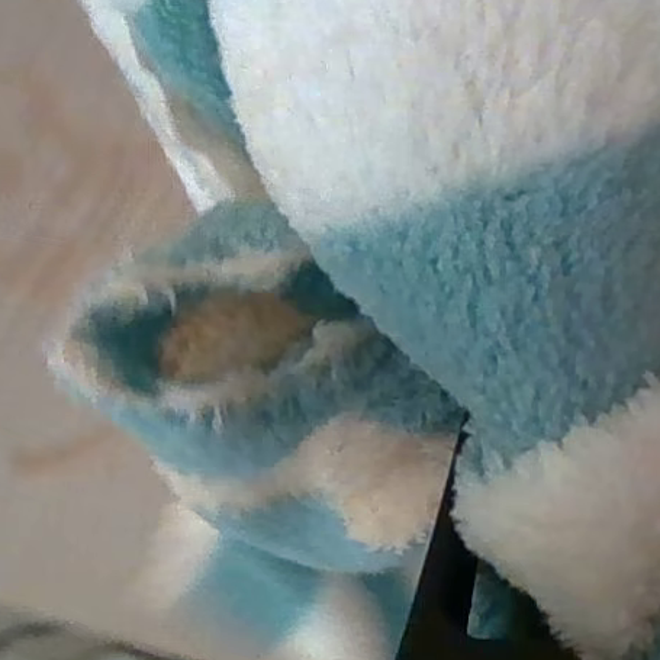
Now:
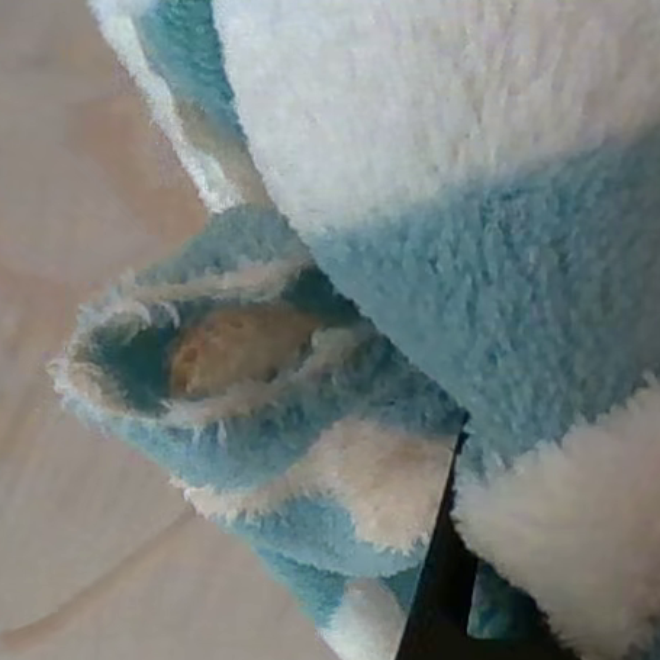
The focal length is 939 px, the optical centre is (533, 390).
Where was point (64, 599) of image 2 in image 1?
[85, 429]
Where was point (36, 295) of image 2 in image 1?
[93, 149]
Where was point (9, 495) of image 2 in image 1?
[41, 327]
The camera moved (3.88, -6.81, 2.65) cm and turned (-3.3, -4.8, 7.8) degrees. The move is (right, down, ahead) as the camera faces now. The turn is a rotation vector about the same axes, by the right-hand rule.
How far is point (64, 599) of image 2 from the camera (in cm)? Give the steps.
Same point in image 1: (85, 429)
Lens distortion: small
With the camera's turn undone = (85, 429) rotated by (3.3, 4.8, -7.8) degrees = (184, 428)
Parallax in y = 428 - 599 = -171 px
Pixels from centre = 428 - 390 = 38 px
Depth = (focal length × move down - pixels from centre × move ahead) / parallax = (939 × (-6.81) - 38 × 2.65) / (-171) = (-6394.59 - 100.7) / (-171) = -6495.29 / (-171) = 38.0 cm
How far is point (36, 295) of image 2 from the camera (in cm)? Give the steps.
Same point in image 1: (93, 149)
Lens distortion: small
With the camera's turn undone = (93, 149) rotated by (3.3, 4.8, -7.8) degrees = (149, 156)
Parallax in y = 156 - 295 = -139 px
Pixels from centre = 156 - 390 = -234 px
Depth = (focal length × move down - pixels from centre × move ahead) / parallax = (939 × (-6.81) - (-234) × 2.65) / (-139) = (-6394.59 - (-620.1)) / (-139) = -5774.49 / (-139) = 41.5 cm
